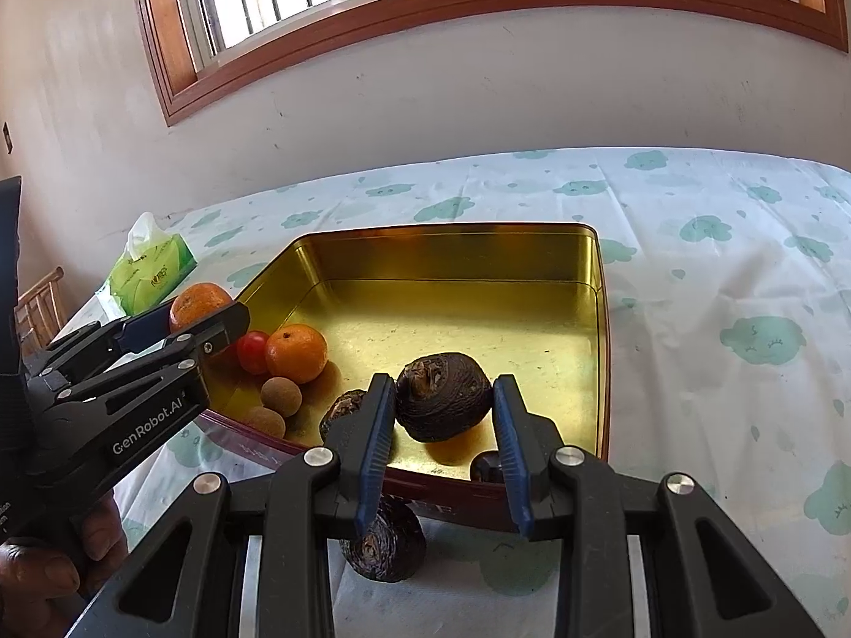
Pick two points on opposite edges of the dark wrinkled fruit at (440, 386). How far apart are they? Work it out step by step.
Real size ≈ 2.8 cm
Edges: (433, 354), (451, 437)
Size in pixels = √((451 − 433)² + (437 − 354)²) = 85 px
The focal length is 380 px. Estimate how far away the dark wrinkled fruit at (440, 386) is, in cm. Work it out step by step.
Depth = focal length × real size / size in pixels = 380 × 2.8 / 85 = 12.5 cm
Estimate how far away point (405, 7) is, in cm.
49.9
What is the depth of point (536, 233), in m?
0.24
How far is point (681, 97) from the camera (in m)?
0.48
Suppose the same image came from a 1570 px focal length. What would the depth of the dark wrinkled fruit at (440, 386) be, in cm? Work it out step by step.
Depth = focal length × real size / size in pixels = 1570 × 2.8 / 85 = 51.7 cm
